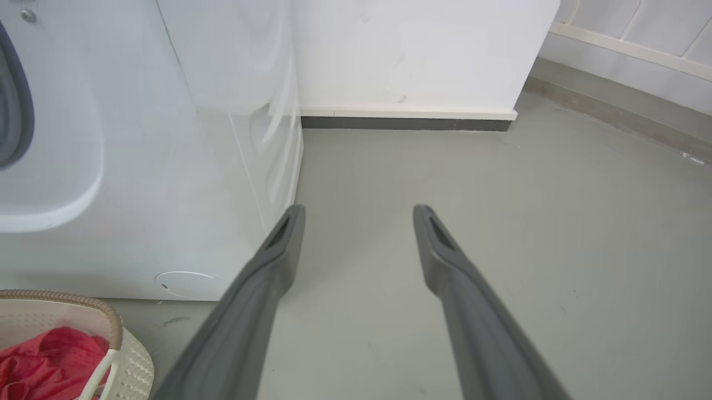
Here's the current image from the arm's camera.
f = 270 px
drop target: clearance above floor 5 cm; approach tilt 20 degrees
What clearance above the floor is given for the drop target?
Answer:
5 cm
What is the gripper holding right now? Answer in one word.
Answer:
Nothing
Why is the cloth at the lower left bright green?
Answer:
The cloth there is actually red, not green.
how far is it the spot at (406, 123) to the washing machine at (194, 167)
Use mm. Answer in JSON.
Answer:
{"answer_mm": 744}
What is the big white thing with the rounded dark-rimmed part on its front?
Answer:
A washing machine or dryer
